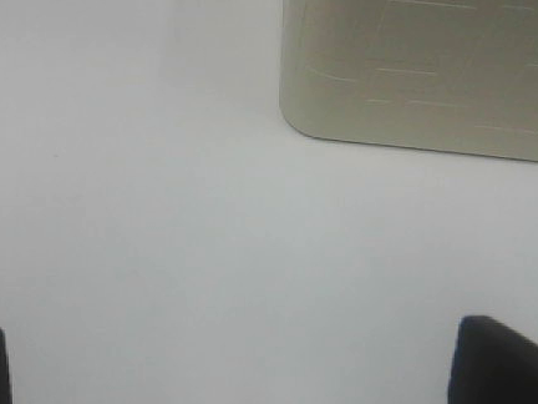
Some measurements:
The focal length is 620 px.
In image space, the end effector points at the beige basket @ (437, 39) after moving up.
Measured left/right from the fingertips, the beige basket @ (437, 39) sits 119 millimetres right.
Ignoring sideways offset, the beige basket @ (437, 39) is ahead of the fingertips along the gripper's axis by 242 millimetres.
